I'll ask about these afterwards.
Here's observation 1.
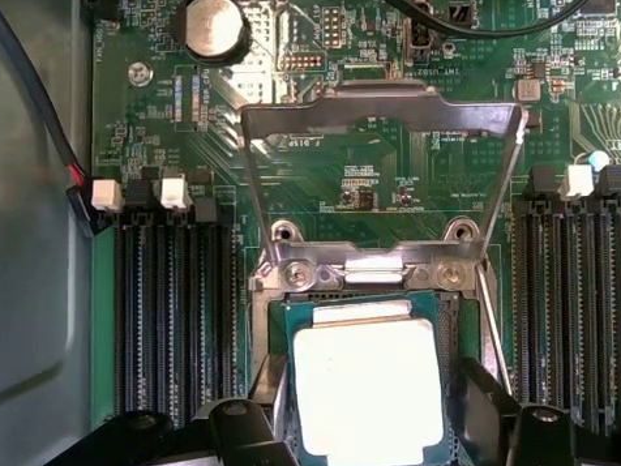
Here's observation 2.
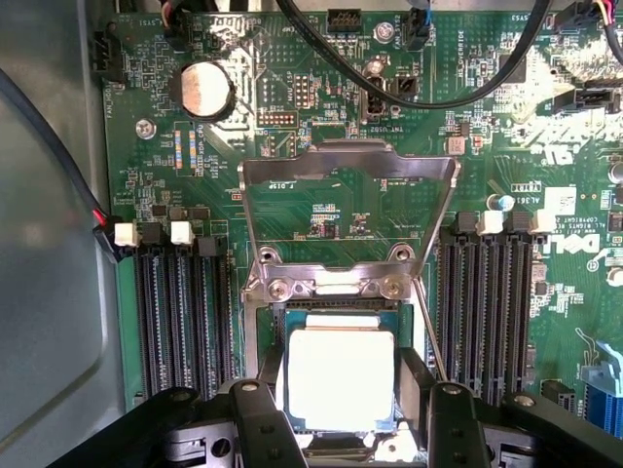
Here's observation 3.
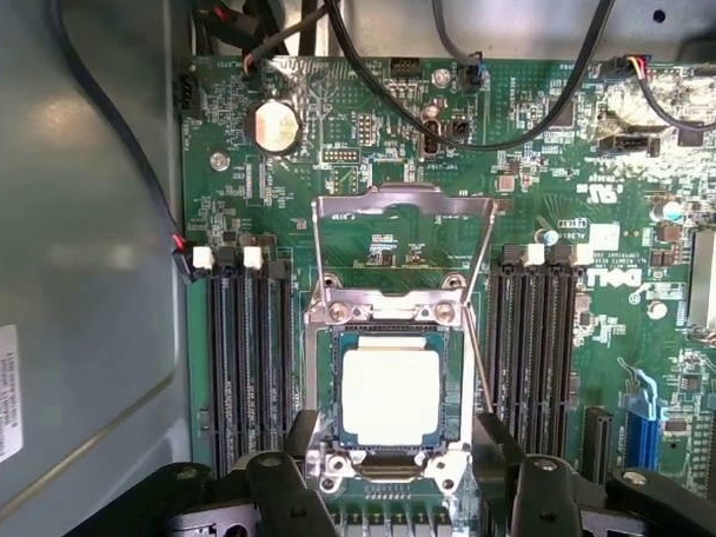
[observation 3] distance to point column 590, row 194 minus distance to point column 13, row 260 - 95 mm
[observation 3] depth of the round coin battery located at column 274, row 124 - 193 mm
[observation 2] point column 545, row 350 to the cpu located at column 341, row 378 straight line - 95 mm
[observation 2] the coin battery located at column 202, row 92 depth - 145 mm
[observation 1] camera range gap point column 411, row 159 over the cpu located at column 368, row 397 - 30 mm
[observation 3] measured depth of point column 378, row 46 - 209 mm
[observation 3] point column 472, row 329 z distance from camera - 197 mm
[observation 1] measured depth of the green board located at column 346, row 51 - 161 mm
